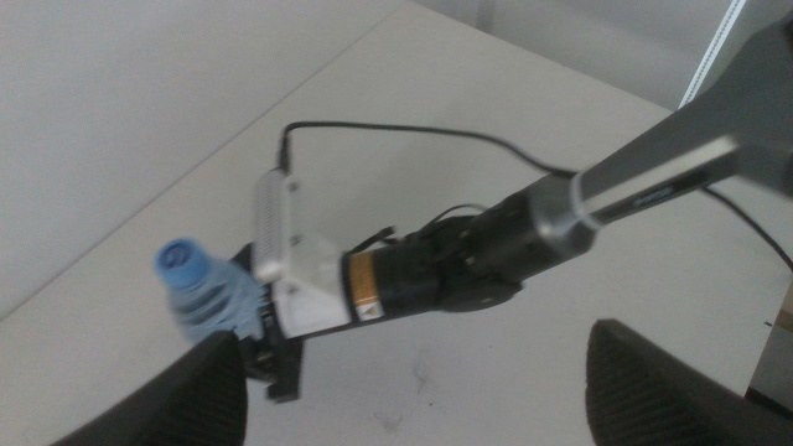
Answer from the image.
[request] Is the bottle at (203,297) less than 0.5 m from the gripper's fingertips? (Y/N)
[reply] Y
